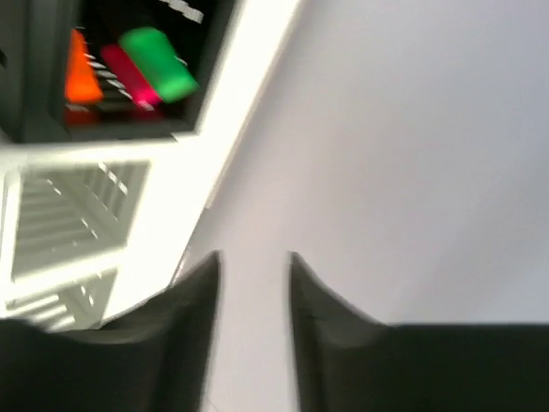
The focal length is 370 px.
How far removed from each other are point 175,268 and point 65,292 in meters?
0.350

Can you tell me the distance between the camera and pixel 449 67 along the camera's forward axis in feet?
1.282

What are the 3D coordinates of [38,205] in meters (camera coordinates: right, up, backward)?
(-0.164, 0.001, -0.251)

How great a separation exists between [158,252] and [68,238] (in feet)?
1.130

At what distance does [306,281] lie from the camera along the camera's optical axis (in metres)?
0.111

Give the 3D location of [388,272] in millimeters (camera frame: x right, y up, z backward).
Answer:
(145, -86, -471)

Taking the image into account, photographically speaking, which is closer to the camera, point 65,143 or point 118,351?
point 118,351

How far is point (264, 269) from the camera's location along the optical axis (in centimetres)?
58.2

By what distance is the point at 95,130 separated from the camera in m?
0.184

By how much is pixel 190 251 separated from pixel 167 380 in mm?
612

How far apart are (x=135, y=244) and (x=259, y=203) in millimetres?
297

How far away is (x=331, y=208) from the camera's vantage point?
49.7 centimetres

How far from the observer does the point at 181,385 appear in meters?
0.081

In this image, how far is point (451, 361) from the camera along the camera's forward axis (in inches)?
1.23

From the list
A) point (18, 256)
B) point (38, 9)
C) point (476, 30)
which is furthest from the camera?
point (476, 30)

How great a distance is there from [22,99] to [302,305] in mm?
146

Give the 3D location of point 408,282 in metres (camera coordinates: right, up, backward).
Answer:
(0.168, -0.095, -0.459)

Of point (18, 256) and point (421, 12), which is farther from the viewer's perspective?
point (421, 12)

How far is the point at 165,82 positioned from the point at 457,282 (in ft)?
1.275

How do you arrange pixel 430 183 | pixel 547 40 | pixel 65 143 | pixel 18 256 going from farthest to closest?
pixel 430 183
pixel 547 40
pixel 18 256
pixel 65 143

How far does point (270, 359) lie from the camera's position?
2.013ft

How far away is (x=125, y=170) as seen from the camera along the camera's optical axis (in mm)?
243

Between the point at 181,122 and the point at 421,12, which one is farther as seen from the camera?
the point at 421,12
